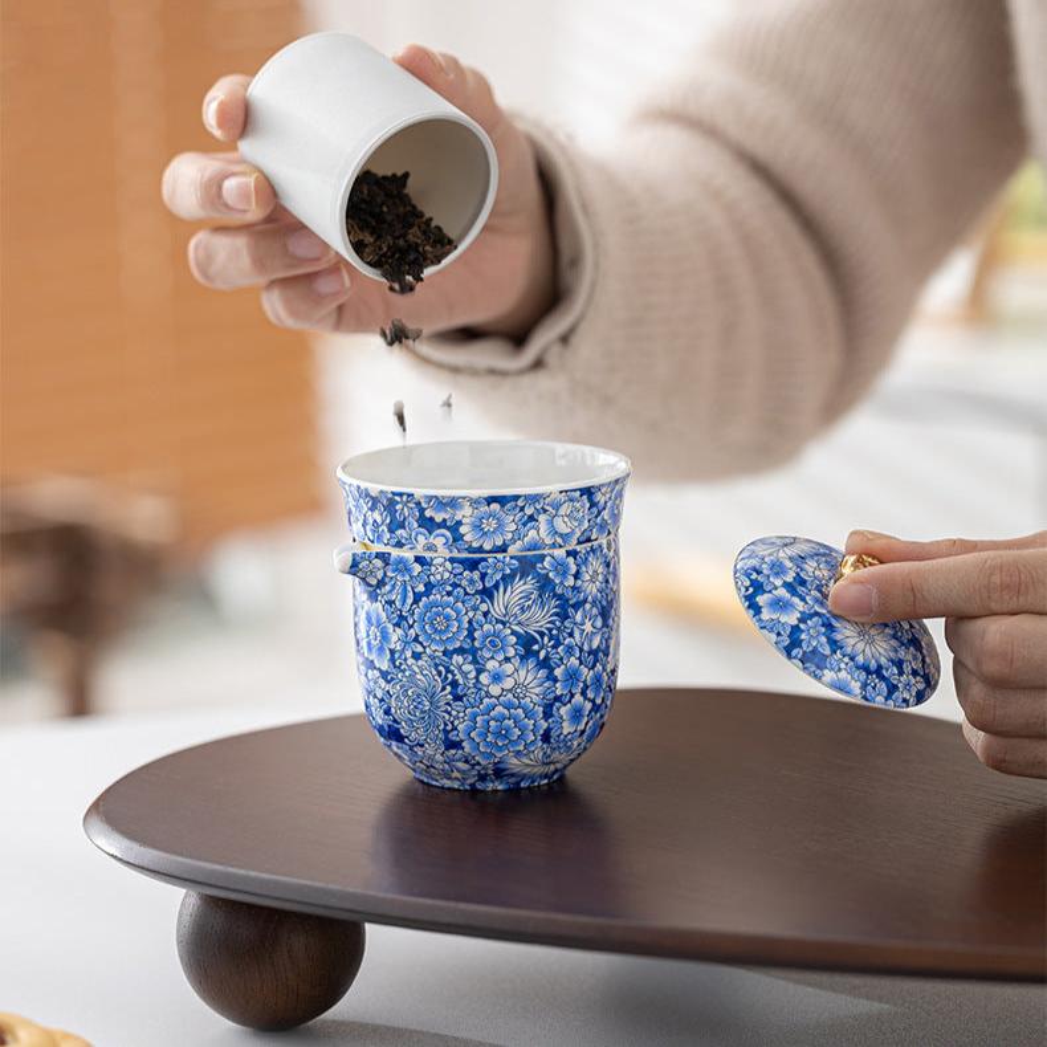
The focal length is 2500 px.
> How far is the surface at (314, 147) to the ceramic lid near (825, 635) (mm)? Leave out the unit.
215
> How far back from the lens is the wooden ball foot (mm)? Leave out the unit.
704
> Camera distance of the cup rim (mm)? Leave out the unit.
727
